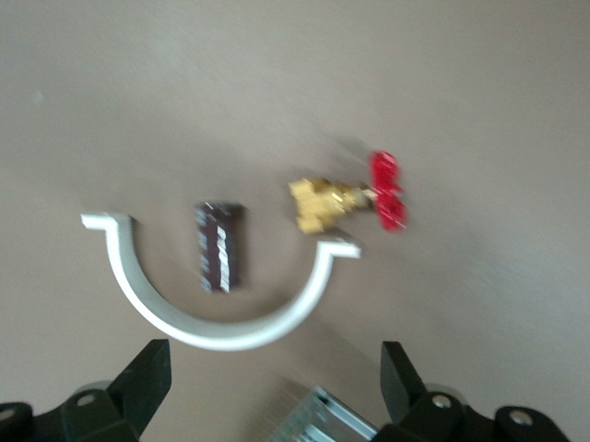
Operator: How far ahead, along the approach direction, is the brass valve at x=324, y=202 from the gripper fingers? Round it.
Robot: 3 inches.
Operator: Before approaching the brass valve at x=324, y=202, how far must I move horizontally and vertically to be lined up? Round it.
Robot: Right 1 inch; up 3 inches.
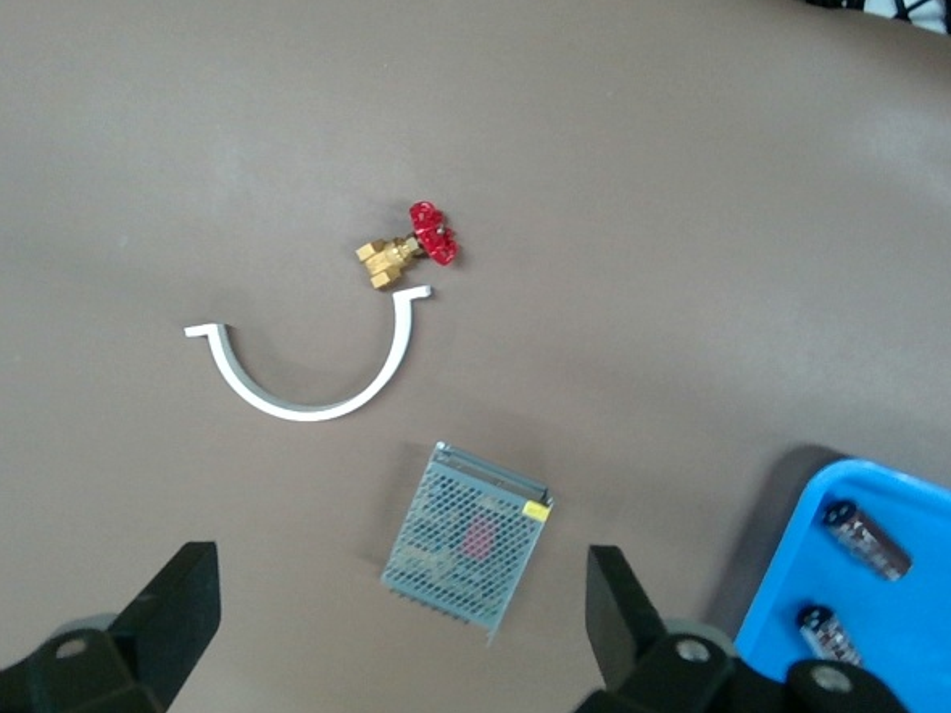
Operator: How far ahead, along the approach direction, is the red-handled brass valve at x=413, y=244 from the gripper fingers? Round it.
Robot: 13 inches.
